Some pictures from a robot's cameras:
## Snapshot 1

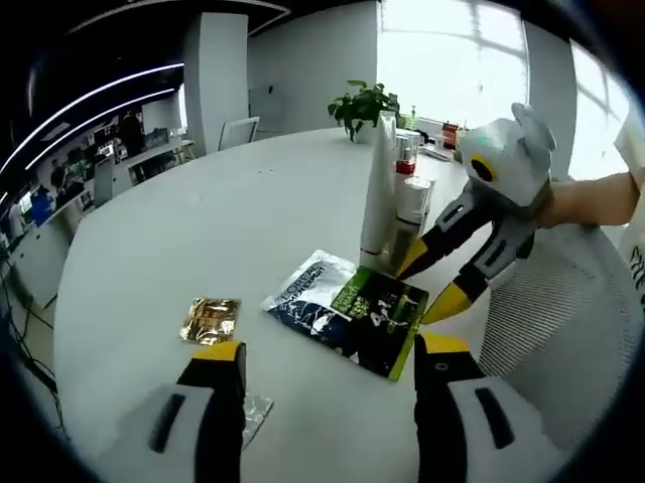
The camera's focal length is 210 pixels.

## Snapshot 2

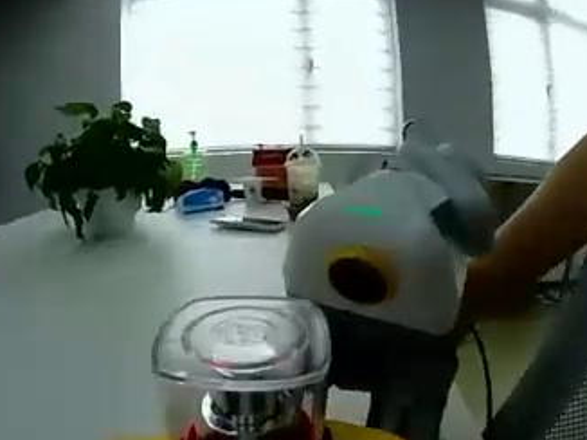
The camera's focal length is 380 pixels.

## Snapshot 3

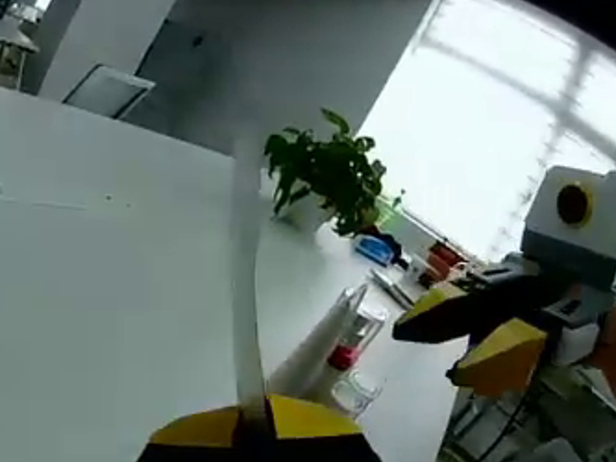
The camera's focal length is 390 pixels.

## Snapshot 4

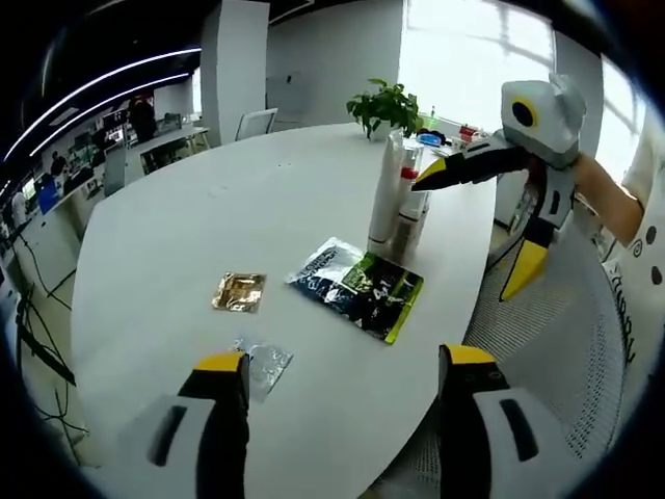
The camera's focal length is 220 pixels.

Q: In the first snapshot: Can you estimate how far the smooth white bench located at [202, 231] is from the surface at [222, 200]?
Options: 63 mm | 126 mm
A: 126 mm
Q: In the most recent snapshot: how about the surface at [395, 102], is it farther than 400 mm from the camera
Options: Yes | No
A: Yes
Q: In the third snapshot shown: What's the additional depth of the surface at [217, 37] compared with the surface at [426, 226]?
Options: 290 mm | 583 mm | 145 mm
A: 583 mm
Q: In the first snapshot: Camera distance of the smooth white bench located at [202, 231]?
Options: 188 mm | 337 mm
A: 337 mm
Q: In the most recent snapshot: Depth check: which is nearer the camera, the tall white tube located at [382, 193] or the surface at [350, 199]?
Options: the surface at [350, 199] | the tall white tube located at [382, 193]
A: the tall white tube located at [382, 193]
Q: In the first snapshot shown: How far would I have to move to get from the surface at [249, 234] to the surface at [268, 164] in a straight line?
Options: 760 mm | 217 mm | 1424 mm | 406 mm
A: 406 mm
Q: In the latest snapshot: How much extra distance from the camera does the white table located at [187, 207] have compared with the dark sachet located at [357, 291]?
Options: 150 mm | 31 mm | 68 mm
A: 150 mm
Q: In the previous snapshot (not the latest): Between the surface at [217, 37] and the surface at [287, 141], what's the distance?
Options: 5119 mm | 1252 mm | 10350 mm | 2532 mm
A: 2532 mm
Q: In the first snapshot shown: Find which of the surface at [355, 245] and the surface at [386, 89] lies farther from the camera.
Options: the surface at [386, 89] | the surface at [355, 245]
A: the surface at [386, 89]
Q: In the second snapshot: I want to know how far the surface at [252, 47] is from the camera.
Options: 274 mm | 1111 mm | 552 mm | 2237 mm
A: 2237 mm
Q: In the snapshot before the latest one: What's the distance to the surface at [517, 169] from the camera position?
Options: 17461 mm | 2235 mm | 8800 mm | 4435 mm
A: 2235 mm
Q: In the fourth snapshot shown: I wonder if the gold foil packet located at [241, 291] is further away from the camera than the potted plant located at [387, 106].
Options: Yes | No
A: No
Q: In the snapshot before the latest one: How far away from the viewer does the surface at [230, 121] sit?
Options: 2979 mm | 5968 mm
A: 2979 mm
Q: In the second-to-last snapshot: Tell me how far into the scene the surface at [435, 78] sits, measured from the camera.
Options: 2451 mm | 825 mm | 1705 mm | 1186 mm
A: 2451 mm
